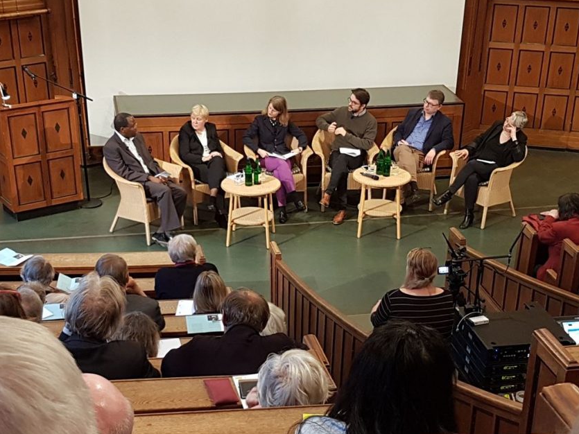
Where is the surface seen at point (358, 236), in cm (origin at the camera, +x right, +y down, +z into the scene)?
(64, 18, 692)

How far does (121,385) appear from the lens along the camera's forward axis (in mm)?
2892

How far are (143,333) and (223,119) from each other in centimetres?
439

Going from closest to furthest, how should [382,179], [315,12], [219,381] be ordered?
1. [219,381]
2. [382,179]
3. [315,12]

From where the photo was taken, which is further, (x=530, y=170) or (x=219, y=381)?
(x=530, y=170)

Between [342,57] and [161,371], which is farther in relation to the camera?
[342,57]

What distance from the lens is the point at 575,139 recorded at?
9207 millimetres

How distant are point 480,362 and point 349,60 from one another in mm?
5701

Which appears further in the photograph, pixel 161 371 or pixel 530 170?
pixel 530 170

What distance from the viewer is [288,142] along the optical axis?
24.7 ft

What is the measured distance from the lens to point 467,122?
9.26m

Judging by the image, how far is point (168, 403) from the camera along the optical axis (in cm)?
285

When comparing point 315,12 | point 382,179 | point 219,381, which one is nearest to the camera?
point 219,381

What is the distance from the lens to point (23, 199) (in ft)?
22.9

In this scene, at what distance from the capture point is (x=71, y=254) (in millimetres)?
5652

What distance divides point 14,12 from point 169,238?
305 centimetres

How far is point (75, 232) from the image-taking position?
22.5ft

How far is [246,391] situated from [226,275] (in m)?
3.19

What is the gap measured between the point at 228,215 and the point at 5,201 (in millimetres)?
2176

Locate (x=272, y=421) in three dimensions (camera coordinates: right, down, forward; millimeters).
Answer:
(-57, 674, 2454)

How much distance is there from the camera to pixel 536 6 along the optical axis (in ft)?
29.0

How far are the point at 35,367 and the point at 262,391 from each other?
2.09m

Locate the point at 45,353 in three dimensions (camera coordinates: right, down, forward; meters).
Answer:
(-0.26, 0.14, 0.78)
